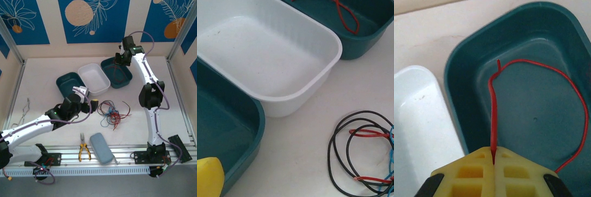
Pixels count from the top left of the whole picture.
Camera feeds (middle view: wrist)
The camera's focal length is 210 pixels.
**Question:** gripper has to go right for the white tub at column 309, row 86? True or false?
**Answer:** False.

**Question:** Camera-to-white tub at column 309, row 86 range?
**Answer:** Approximately 26.0 cm.

